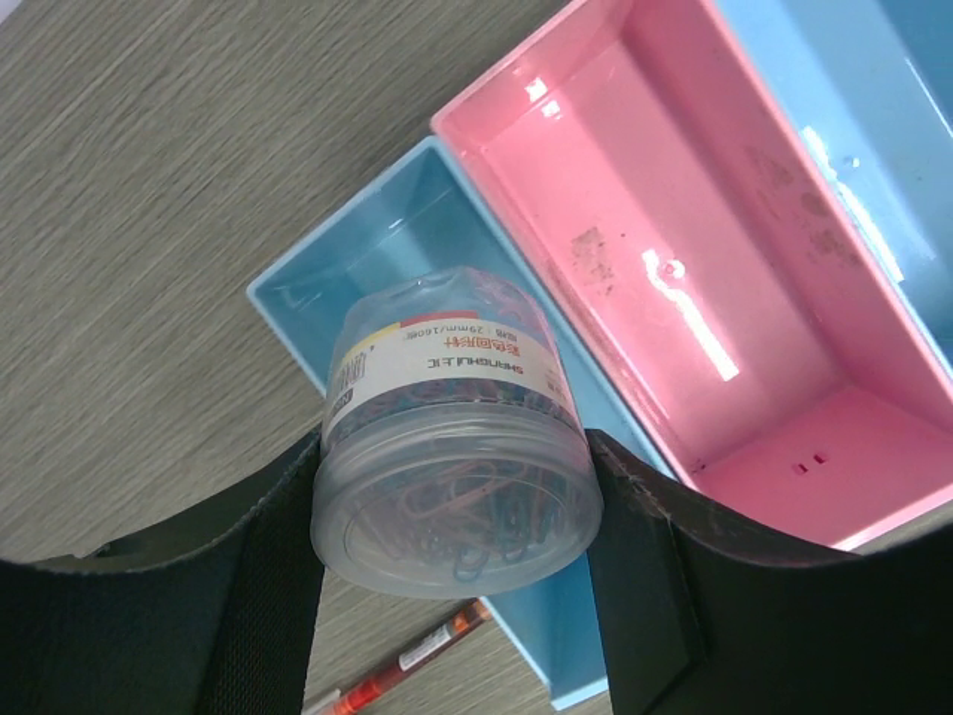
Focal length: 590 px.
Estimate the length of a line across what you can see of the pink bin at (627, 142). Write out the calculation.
Physical size ~ 16.5 cm
Edge pixels: (545, 26), (895, 524)
Size in pixels = sqrt((895 - 545)**2 + (524 - 26)**2) = 609 px
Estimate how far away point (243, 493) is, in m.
0.10
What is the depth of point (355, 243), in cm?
21.1
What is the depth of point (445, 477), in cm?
10.1
